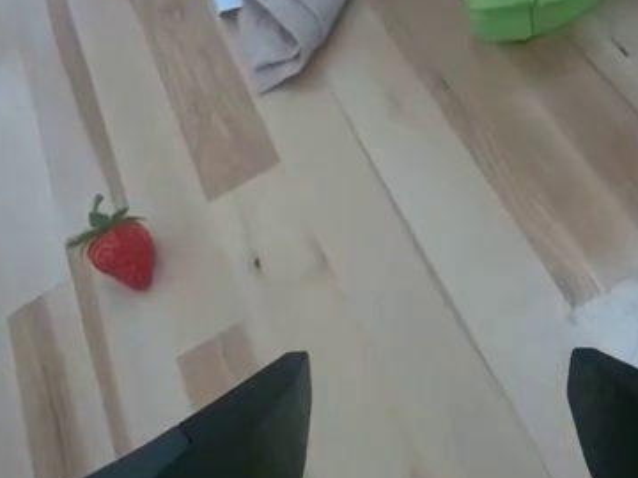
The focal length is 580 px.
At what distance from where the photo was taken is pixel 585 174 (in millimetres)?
260

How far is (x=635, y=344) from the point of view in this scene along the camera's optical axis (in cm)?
22.3

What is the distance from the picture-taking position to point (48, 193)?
371 millimetres

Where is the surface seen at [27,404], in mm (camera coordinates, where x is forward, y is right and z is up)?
(313, -150, -87)

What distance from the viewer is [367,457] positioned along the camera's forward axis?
9.52 inches

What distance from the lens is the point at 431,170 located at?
0.29m

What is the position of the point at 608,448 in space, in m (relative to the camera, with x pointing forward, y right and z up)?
(0.084, 0.045, -0.033)

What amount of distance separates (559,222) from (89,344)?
246mm

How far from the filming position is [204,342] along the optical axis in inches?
11.51

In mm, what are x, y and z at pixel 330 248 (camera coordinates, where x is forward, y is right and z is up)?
(290, 7, -5)

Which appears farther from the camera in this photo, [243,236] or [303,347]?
[243,236]

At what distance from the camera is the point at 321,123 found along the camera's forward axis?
324 millimetres

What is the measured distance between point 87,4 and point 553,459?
0.42 meters

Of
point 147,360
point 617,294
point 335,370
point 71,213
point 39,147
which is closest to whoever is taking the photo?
point 617,294

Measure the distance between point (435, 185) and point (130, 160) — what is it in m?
0.19

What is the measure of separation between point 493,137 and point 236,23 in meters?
0.19

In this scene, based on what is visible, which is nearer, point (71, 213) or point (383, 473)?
point (383, 473)

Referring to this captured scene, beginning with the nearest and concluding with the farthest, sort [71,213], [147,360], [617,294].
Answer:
[617,294]
[147,360]
[71,213]

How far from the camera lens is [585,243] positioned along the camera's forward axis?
0.25m

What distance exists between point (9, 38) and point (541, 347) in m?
0.42

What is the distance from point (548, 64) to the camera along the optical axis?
29.2cm

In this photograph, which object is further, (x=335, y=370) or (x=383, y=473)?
(x=335, y=370)

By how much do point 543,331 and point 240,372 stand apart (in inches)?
5.60
